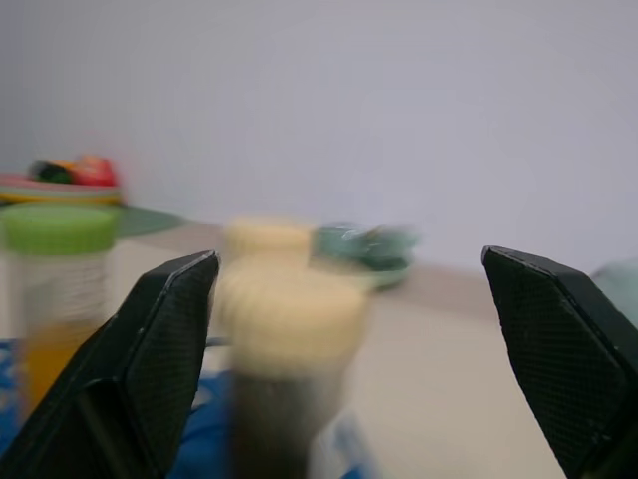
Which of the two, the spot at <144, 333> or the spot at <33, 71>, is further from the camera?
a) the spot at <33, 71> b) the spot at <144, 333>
a) the spot at <33, 71>

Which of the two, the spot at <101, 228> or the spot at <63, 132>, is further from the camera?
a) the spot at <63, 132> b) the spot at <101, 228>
a) the spot at <63, 132>

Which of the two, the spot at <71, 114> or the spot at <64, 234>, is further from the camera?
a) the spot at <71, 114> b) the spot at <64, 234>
a) the spot at <71, 114>

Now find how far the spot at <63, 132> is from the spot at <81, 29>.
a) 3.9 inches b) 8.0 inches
b) 8.0 inches

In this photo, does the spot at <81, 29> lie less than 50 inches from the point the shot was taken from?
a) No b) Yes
b) Yes

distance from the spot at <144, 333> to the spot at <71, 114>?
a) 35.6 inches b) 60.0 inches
a) 35.6 inches

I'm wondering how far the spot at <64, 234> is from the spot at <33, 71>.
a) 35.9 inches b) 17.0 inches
a) 35.9 inches

